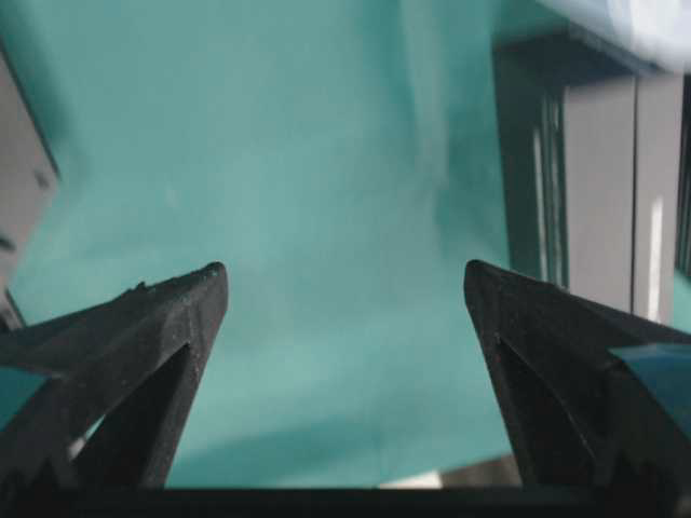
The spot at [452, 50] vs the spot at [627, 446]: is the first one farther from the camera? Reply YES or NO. YES.
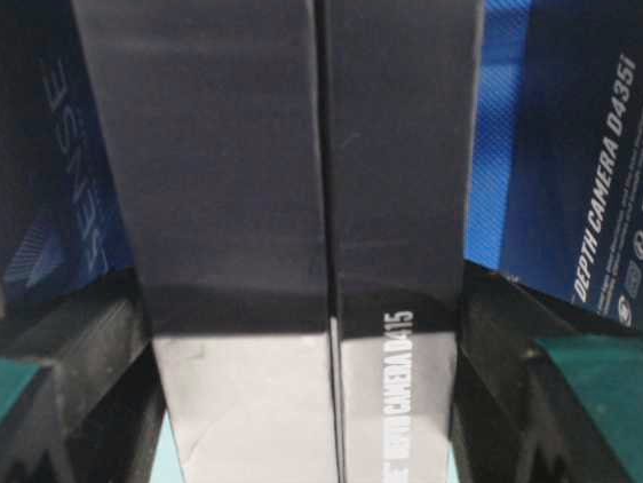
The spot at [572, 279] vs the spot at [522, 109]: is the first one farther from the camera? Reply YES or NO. NO.
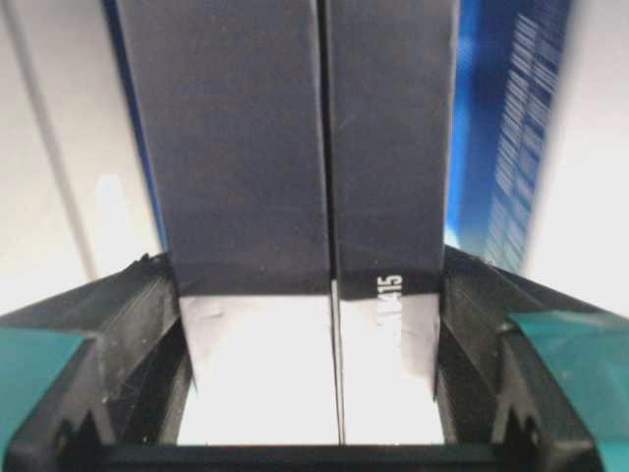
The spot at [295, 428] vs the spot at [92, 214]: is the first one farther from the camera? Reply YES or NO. NO.
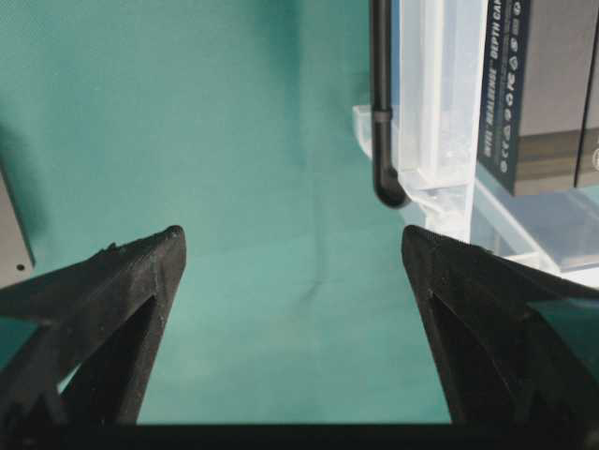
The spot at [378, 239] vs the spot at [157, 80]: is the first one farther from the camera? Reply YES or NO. YES.
